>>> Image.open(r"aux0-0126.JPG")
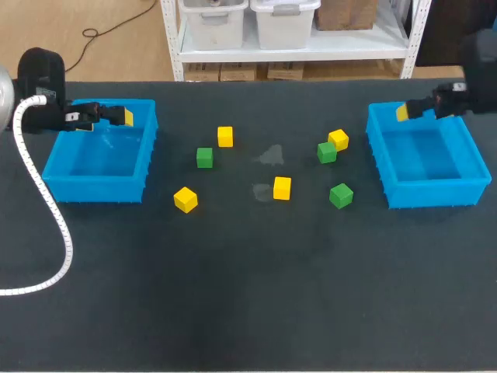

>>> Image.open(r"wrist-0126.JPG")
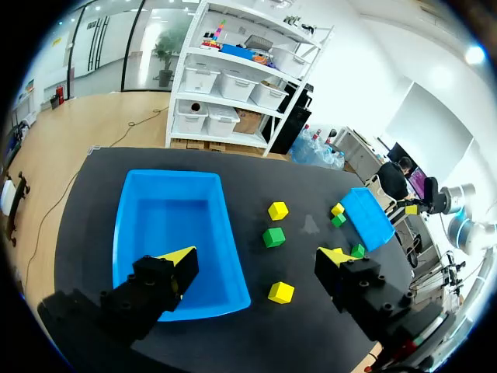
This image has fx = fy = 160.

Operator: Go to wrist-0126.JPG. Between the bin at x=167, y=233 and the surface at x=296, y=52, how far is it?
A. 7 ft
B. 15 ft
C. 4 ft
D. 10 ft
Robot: A. 7 ft
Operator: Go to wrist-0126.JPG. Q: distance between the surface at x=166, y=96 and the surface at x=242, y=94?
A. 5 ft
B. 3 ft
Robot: A. 5 ft
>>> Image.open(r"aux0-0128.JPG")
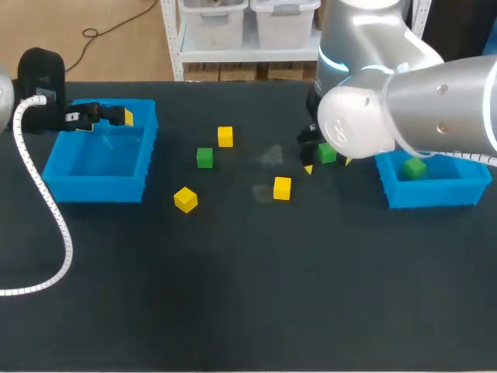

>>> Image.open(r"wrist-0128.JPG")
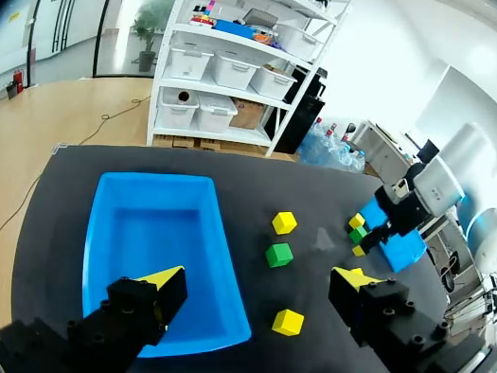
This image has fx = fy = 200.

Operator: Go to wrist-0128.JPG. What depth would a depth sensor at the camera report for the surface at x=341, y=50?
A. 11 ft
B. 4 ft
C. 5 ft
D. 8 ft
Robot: C. 5 ft
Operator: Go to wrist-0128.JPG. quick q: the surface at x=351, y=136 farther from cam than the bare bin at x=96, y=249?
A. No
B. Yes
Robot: B. Yes
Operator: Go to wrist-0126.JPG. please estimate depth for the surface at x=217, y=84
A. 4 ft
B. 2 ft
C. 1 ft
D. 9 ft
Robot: A. 4 ft
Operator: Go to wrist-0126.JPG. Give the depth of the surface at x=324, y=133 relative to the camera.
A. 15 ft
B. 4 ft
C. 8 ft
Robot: C. 8 ft
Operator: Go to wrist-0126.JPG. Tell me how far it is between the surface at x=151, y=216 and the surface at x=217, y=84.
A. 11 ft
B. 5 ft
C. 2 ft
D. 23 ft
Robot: B. 5 ft
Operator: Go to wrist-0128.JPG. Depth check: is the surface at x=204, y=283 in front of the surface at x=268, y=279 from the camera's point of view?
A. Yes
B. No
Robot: A. Yes
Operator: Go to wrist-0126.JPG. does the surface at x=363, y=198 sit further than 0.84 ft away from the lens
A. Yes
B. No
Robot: A. Yes
